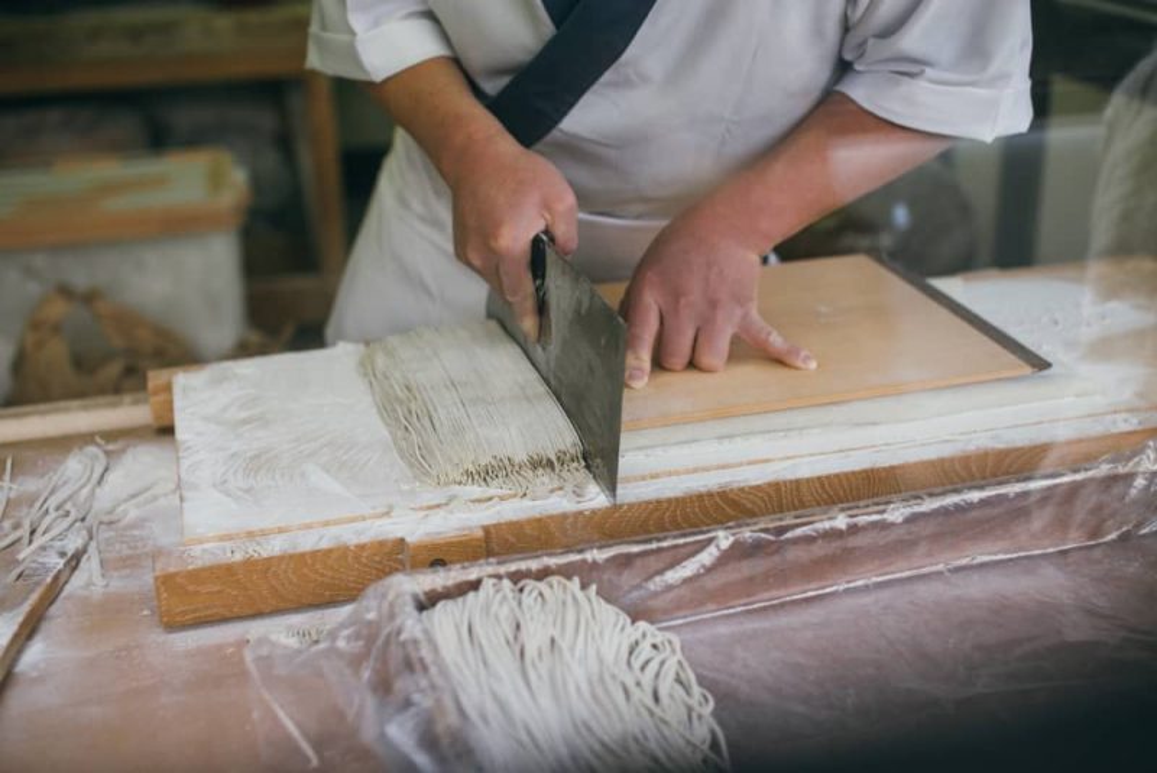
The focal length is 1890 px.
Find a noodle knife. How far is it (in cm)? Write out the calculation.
Location: (576, 355)
Edges: (535, 236), (613, 500)
Size in the image = sqrt((613 - 535)**2 + (500 - 236)**2) = 275 px
Actual size ~ 21.6 cm
Distance = focal length * actual size / size in the image = 1890 * 21.6 / 275 = 148.5 cm
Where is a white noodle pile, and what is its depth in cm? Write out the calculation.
Location: (472, 411)
Edges: (368, 348), (585, 478)
Size in the image = sqrt((585 - 368)**2 + (478 - 348)**2) = 253 px
Actual size ~ 20.7 cm
Distance = focal length * actual size / size in the image = 1890 * 20.7 / 253 = 154.6 cm
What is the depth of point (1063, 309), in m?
1.752
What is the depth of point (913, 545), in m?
1.460
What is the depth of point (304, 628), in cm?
140.6
